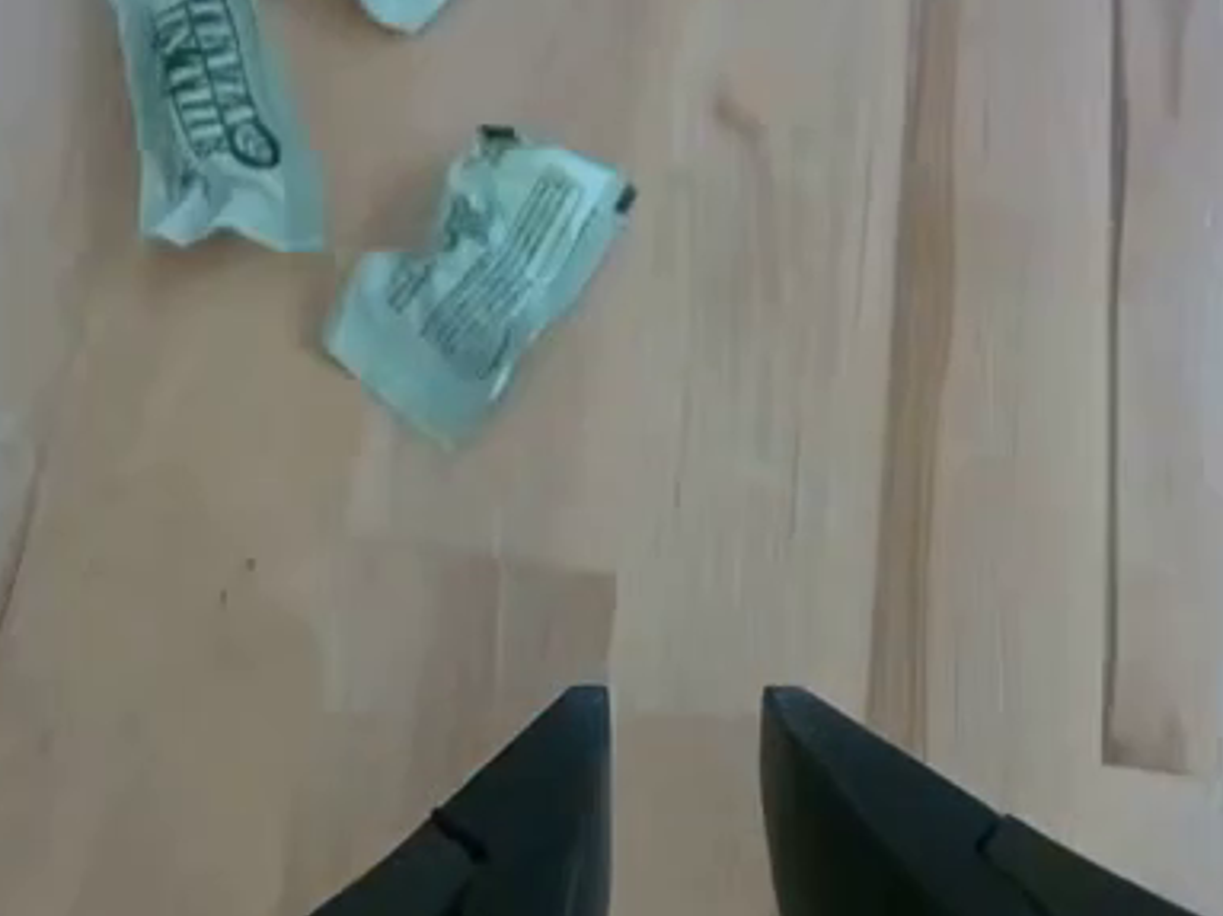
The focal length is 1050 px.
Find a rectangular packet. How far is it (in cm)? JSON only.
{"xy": [228, 167], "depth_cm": 15.5}
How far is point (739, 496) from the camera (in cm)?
17.2
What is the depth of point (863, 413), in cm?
17.9
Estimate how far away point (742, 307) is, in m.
0.18
